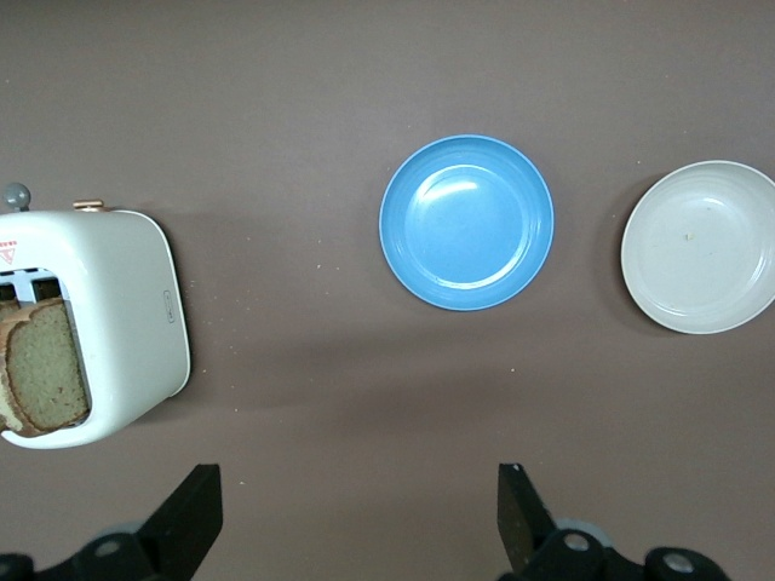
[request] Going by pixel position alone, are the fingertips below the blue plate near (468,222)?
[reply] Yes.
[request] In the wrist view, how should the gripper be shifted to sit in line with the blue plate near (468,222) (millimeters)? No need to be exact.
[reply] The alignment correction needed for the blue plate in the gripper frame is 99 millimetres right and 114 millimetres up.
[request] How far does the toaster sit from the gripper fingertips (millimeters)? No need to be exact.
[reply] Right now, the toaster is 378 millimetres from the gripper tips.
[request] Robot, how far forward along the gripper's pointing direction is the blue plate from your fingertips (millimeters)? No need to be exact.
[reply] The remaining forward travel before the fingers are even with the blue plate is 398 millimetres.
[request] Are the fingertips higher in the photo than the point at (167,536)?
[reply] Yes.
